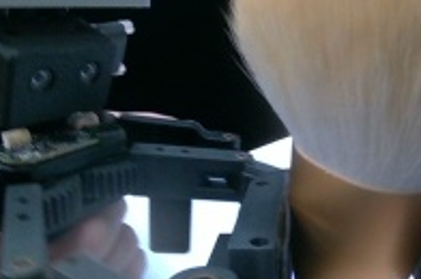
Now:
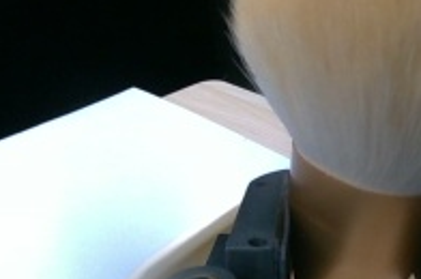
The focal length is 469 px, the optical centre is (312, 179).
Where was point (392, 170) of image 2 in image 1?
moved
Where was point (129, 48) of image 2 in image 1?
hidden
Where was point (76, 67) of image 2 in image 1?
hidden
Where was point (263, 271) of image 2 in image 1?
on the gripper
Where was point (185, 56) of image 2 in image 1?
hidden
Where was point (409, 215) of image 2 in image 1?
on the gripper
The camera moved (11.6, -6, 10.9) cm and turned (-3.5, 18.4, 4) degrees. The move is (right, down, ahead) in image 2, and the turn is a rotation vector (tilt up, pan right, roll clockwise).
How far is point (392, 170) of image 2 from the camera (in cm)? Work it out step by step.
Same point in image 1: it moved, so can't triangulate
Estimated depth: about 7.4 cm
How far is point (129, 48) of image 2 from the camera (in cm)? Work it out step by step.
Same point in image 1: hidden, so can't triangulate
Estimated depth: about 111.9 cm
